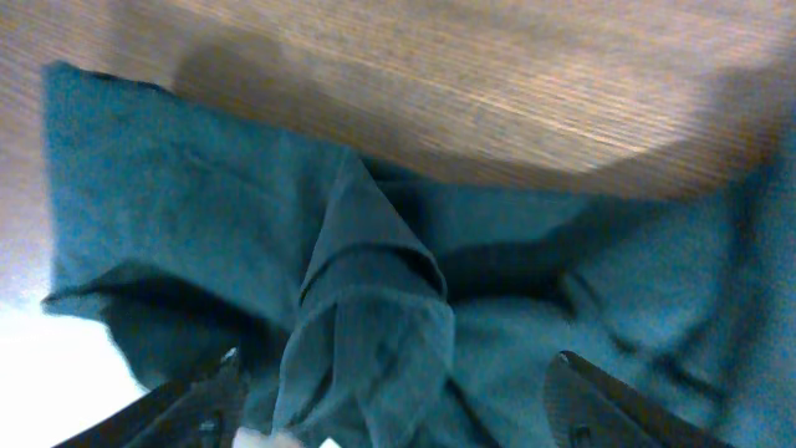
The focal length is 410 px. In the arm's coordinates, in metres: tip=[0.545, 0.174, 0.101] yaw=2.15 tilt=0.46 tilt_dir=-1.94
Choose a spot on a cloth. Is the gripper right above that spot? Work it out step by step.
Cloth: pixel (399, 288)
Spot straight below the gripper: (433, 313)
Gap right in the image ≈ -0.007 m
Gap up in the image ≈ 0.014 m
Image right, in the arm's axes = (cos(yaw), sin(yaw)) = (cos(2.15), sin(2.15)) = (-0.547, 0.837)
Image up, in the arm's axes = (-sin(yaw), cos(yaw)) = (-0.837, -0.547)
Move = gap right · image right + gap up · image up = -0.007 · (-0.547, 0.837) + 0.014 · (-0.837, -0.547) = (-0.008, -0.014) m
Goal = tip + move = (0.545, 0.174) + (-0.008, -0.014) = (0.537, 0.160) m
Length of the move = √((-0.008)² + (-0.014)²) = 0.016 m
Lined up (within 0.02 m)? 0.016 < 0.02, so yes
